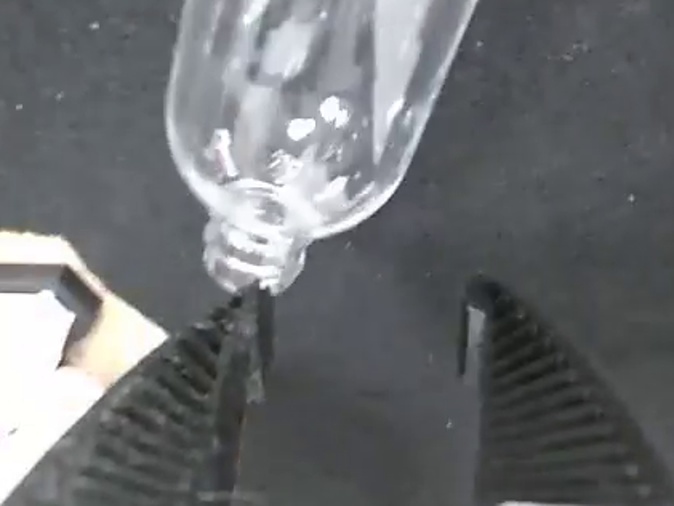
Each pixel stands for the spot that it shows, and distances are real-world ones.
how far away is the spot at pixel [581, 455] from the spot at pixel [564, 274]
Measured point to point, the spot at pixel [564, 274] and the spot at pixel [581, 455] are 2.8 inches apart.
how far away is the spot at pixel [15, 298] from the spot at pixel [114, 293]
Measured point to point, the spot at pixel [114, 293] and the spot at pixel [15, 298] are 0.9 inches apart.
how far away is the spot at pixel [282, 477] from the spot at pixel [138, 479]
Measured point to point, the spot at pixel [138, 479] and the spot at pixel [282, 477] are 4.4 inches apart.
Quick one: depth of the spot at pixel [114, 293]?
In this image, the depth of the spot at pixel [114, 293] is roughly 6.8 inches.
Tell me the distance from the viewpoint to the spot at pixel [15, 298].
By my estimate, the spot at pixel [15, 298] is 6.7 inches from the camera.
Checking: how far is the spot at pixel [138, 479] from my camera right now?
The camera depth at the spot at pixel [138, 479] is 3.6 inches.
